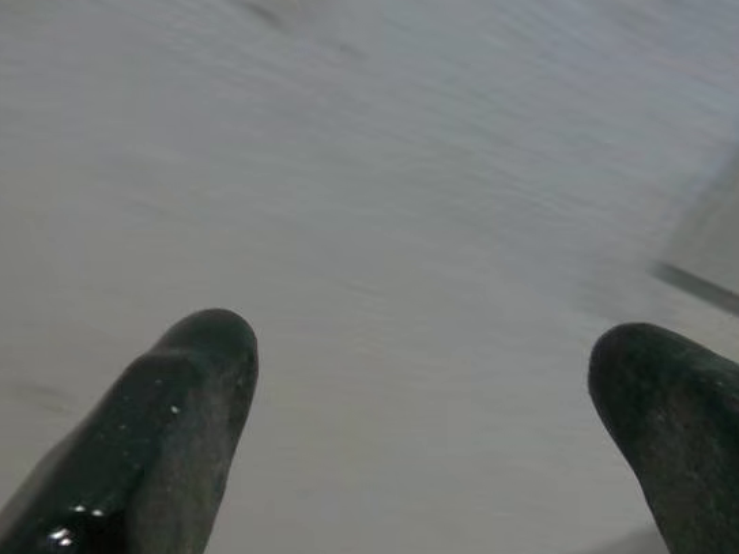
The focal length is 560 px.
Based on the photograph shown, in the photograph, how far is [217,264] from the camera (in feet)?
0.720

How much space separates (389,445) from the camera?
25.0cm

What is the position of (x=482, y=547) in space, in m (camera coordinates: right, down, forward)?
(0.057, 0.136, 0.272)

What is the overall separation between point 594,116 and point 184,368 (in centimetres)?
16.1

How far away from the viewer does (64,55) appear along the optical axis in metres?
0.191

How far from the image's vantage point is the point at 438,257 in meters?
0.211

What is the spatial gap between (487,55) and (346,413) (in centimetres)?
15.5

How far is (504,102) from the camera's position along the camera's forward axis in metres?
0.184

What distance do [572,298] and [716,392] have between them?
145 millimetres

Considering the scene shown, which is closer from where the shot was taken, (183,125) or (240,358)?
(240,358)

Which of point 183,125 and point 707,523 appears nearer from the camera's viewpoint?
point 707,523

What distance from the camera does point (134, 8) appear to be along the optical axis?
0.183 metres

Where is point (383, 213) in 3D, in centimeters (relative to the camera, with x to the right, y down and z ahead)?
(0.5, -2.3, 20.5)

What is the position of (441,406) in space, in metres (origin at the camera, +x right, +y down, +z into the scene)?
(0.031, 0.056, 0.238)

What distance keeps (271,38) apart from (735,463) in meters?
0.172

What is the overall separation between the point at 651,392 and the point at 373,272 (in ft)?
0.463

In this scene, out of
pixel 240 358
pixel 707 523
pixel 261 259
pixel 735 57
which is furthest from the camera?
pixel 261 259

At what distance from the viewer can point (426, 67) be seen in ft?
0.596

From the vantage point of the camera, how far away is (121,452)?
60mm

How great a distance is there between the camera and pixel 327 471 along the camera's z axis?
26.0 cm

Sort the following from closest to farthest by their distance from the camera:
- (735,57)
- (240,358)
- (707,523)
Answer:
(707,523) → (240,358) → (735,57)
